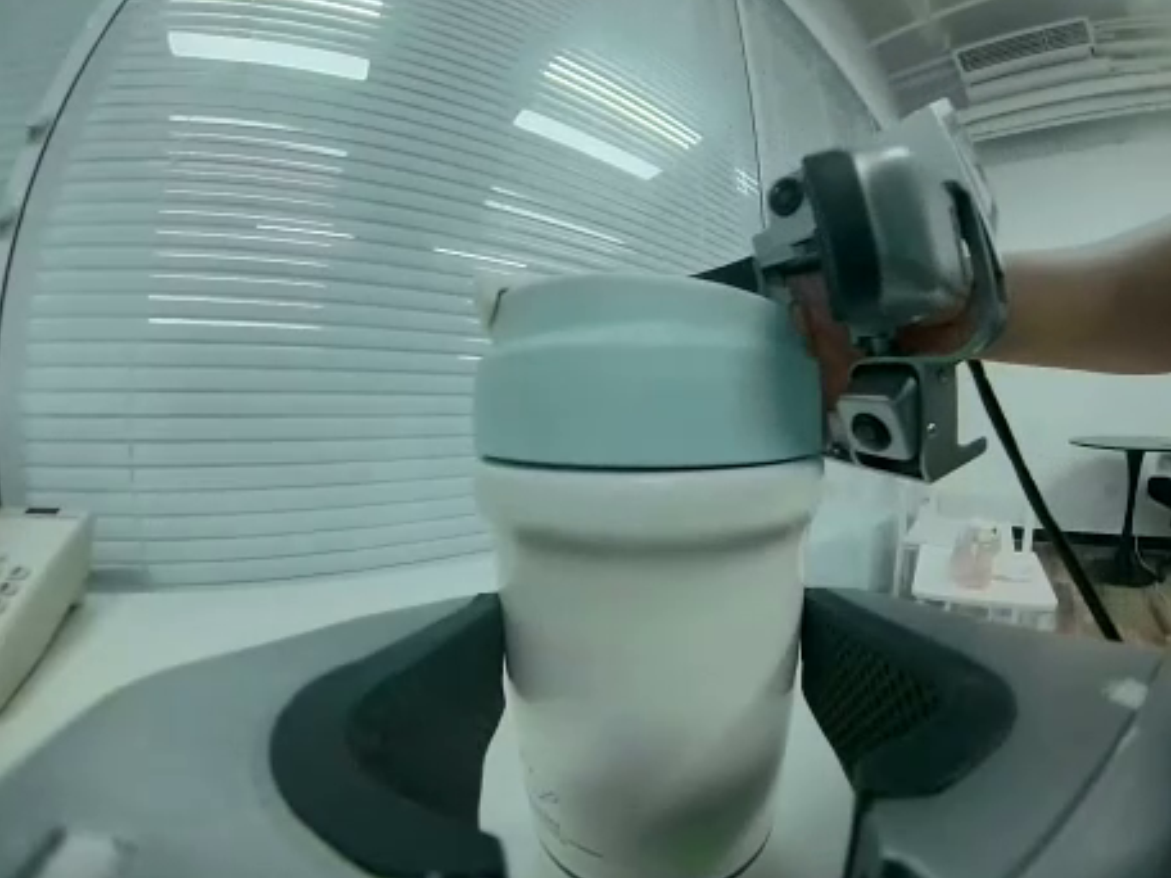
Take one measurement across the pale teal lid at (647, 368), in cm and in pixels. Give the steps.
True span ≈ 3.2 cm
Endpoints: (647, 278), (647, 471)
Apparent span = 471 - 278 = 193 px
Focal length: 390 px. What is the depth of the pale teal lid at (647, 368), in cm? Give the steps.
Depth = focal length × true span / apparent span = 390 × 3.2 / 193 = 6.5 cm
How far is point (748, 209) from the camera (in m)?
0.744
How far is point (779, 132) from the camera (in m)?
0.853
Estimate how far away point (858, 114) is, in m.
1.382
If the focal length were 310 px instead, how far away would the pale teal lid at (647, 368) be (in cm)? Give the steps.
Depth = focal length × true span / apparent span = 310 × 3.2 / 193 = 5.1 cm
